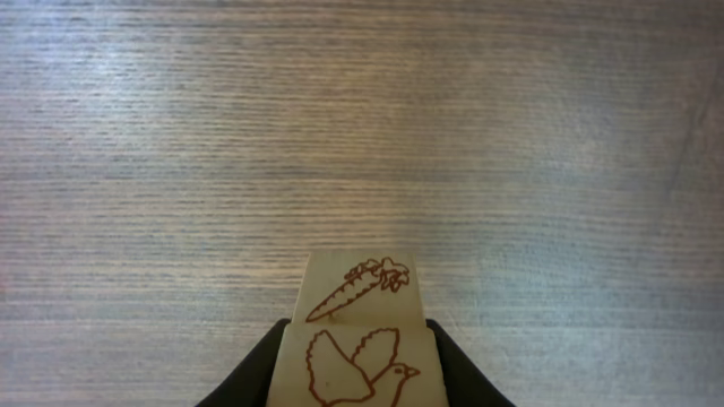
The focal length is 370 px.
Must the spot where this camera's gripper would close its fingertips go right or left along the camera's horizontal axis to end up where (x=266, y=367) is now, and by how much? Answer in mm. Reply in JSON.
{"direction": "left", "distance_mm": 17}

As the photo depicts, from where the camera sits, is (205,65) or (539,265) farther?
(539,265)

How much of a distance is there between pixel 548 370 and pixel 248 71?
20.0cm

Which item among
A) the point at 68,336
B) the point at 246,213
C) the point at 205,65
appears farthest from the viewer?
the point at 68,336

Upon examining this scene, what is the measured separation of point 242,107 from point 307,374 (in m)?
0.106

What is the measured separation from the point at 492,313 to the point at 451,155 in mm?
81

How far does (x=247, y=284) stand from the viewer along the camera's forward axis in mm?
166

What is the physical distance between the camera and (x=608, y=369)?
18.8 centimetres

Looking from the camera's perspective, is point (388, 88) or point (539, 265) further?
point (539, 265)

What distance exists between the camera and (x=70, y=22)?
0.419 ft

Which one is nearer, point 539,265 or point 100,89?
point 100,89

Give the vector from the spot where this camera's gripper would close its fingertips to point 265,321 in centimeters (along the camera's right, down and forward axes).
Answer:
(-4.4, 2.1, 7.8)

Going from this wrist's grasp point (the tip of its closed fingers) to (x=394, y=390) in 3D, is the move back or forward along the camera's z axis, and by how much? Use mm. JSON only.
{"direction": "back", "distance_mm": 32}

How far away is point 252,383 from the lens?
62mm

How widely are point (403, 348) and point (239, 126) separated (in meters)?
0.107

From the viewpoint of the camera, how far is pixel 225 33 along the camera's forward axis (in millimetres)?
130

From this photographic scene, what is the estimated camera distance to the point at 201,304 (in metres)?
0.169

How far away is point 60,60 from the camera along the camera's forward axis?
0.132 metres

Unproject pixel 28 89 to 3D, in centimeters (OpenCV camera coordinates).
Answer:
(-12.3, -4.2, 13.5)

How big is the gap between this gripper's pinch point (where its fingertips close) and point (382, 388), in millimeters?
33

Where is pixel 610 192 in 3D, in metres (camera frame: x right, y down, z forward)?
(0.107, -0.004, 0.154)

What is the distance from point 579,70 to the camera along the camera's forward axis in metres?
0.137

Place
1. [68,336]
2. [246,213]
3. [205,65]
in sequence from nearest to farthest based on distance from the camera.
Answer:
[205,65] → [246,213] → [68,336]

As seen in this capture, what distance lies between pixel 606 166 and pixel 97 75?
0.202 meters

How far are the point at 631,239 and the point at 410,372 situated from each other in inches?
5.87

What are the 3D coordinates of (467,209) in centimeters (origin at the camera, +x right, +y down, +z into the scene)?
(4.6, 0.3, 15.5)

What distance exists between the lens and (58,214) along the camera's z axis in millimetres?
152
